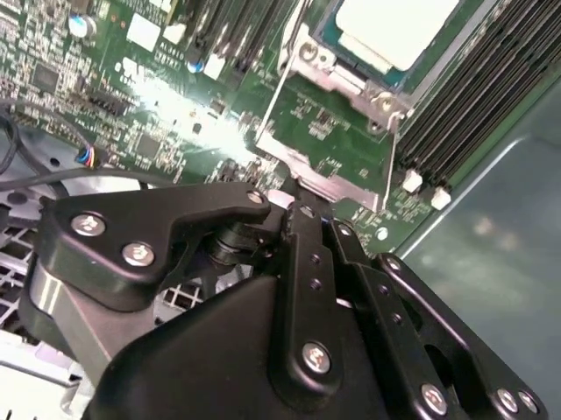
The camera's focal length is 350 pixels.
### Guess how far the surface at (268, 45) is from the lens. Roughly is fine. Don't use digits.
One hundred sixty-seven millimetres

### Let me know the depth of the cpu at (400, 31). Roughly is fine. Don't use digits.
One hundred fifty-six millimetres

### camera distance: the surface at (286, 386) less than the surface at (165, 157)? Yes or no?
Yes

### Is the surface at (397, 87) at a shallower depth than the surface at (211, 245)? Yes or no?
No

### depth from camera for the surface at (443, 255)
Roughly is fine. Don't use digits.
One hundred ninety-four millimetres

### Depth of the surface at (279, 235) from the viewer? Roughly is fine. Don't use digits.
One hundred twenty-six millimetres

